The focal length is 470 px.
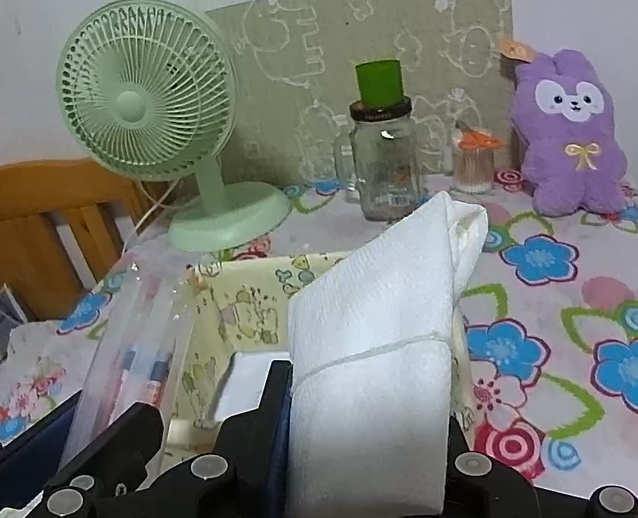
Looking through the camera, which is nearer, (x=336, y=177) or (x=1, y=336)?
(x=336, y=177)

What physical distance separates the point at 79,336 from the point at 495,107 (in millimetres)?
599

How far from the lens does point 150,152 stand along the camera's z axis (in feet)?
1.570

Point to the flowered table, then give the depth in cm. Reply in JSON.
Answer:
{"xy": [609, 344], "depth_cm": 32.6}

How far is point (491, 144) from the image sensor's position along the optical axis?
518mm

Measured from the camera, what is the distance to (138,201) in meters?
0.733

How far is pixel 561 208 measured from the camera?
0.492m

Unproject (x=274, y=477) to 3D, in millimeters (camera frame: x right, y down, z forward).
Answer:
(-8, 40, 79)

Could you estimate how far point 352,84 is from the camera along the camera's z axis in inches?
24.29

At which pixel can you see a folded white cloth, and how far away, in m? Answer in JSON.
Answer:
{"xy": [380, 329], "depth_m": 0.091}

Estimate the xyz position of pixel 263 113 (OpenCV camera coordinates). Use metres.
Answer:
(-0.082, -0.212, 0.662)

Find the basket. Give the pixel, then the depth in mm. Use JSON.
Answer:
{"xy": [233, 313], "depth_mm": 364}

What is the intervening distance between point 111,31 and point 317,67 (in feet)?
0.965

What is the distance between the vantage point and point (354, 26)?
0.571 metres

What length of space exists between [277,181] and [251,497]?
0.667 m

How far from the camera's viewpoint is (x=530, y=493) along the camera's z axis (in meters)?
0.067

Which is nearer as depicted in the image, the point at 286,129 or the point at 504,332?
the point at 504,332

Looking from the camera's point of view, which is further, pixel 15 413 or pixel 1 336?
pixel 1 336

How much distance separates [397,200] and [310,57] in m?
0.240

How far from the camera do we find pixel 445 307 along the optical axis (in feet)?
0.279
